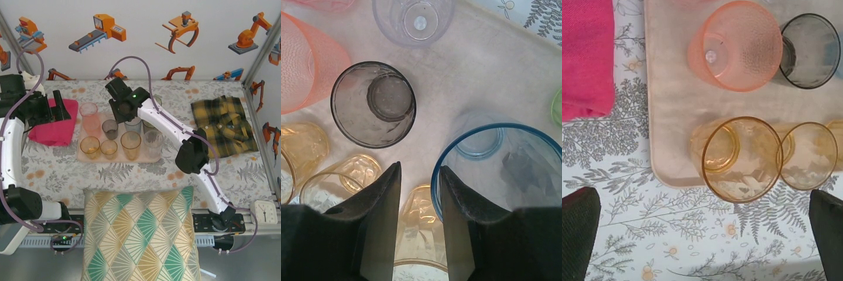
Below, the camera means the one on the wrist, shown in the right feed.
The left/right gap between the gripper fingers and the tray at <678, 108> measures 1.1 inches left.
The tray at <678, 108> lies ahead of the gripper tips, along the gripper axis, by 8.1 inches.
